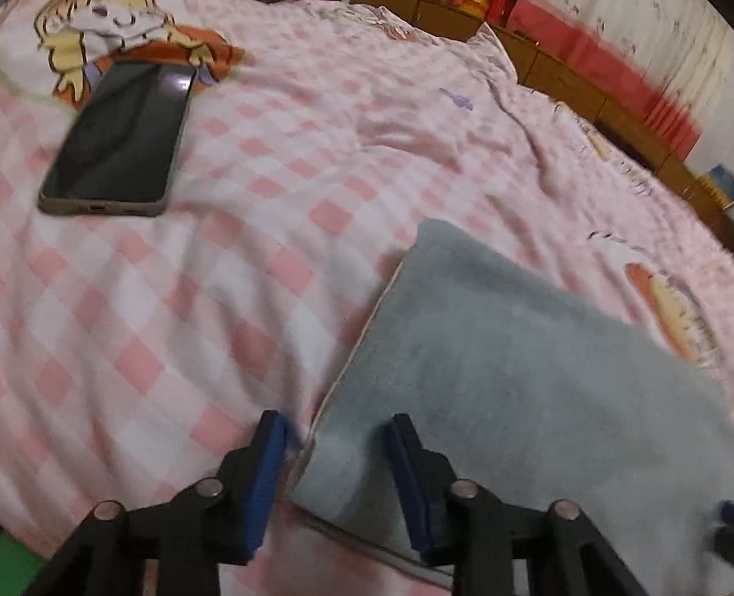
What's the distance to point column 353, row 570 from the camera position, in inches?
3.8 inches.

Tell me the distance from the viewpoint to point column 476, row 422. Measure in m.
0.127 meters.

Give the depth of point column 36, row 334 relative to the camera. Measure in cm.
9.9 centimeters.

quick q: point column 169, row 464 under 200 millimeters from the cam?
Yes.

